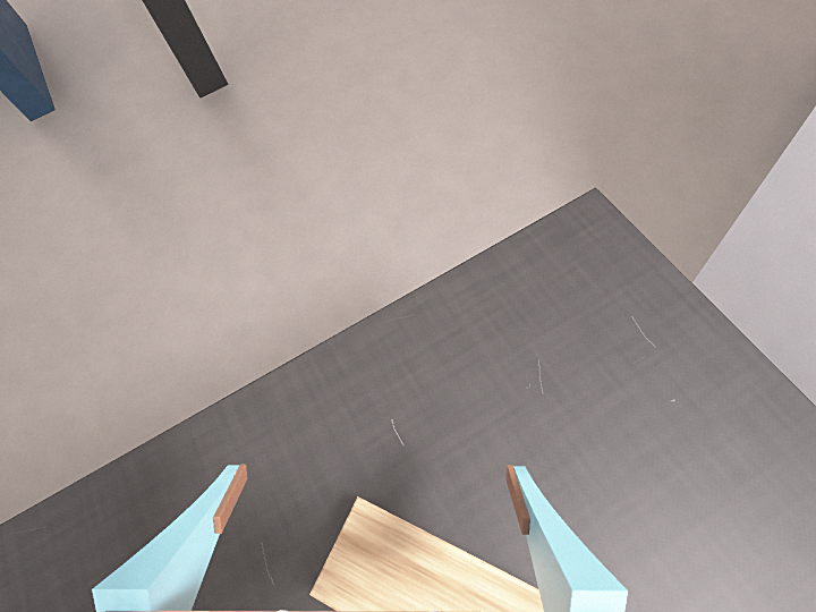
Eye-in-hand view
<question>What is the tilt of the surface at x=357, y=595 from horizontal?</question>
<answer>0°</answer>
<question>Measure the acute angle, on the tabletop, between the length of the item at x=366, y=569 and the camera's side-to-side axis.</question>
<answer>26°</answer>
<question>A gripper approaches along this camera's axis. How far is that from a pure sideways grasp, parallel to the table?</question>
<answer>62°</answer>
